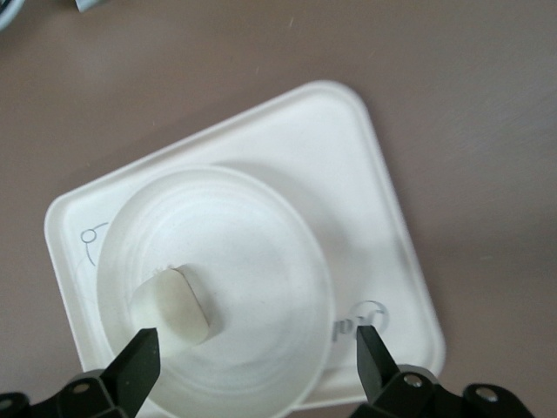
Operator: Which way should I slide the picture under the crop box to centre the bun, left or right?
Robot: right
Operator: To centre the bun in the photo, should the camera be panned left or right?
Robot: left
